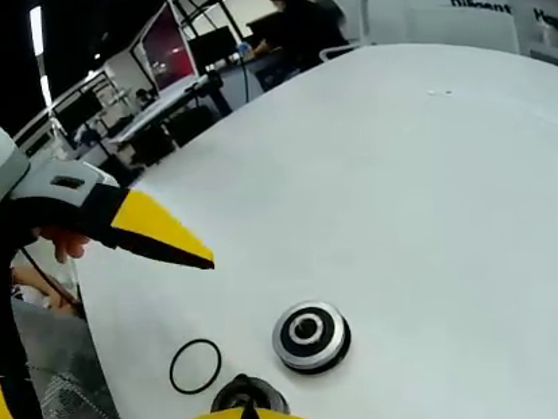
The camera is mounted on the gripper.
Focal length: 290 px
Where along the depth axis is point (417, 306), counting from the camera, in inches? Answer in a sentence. The estimated depth of point (417, 306) from the camera is 6.0 inches.
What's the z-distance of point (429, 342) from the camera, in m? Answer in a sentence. Looking through the camera, point (429, 342) is about 0.131 meters away.
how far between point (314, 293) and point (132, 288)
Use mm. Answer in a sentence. A string stretched from point (314, 293) to point (132, 288) would measure 200 millimeters.
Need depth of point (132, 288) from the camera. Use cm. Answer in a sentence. Relative to the camera, point (132, 288) sits at a depth of 26.8 centimeters.
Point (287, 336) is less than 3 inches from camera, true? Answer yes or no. No.
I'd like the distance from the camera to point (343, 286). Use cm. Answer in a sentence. Point (343, 286) appears at a camera distance of 18.4 centimeters.
